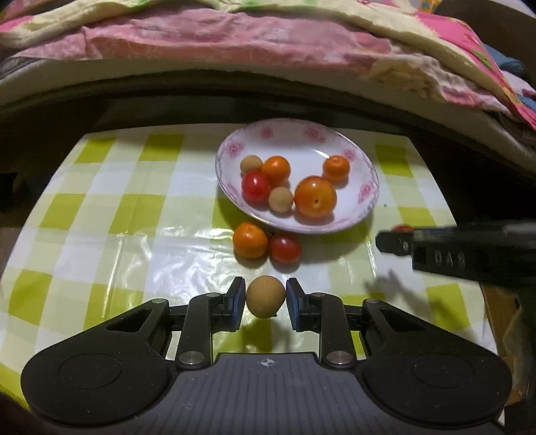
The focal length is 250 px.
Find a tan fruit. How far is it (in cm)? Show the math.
Position in the image: (250, 162)
Edges: (240, 167), (261, 160)
Span in the image = √((261 − 240)² + (167 − 160)²) = 22 px
Actual span ≈ 2.5 cm
Distance = focal length × actual span ÷ span in the image = 250 × 2.5 ÷ 22 = 28.4 cm
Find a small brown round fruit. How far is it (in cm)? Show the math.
Position in the image: (265, 295)
Edges: (252, 314), (276, 278)
Span in the image = √((276 − 252)² + (314 − 278)²) = 43 px
Actual span ≈ 2.6 cm
Distance = focal length × actual span ÷ span in the image = 250 × 2.6 ÷ 43 = 15.1 cm
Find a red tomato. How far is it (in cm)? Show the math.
Position in the image: (255, 184)
Edges: (255, 170), (255, 203)
Span in the image = 203 − 170 = 33 px
Actual span ≈ 3.5 cm
Distance = focal length × actual span ÷ span in the image = 250 × 3.5 ÷ 33 = 26.5 cm
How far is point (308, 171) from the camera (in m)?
0.30
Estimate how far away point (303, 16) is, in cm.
25.8
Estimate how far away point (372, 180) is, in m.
0.27
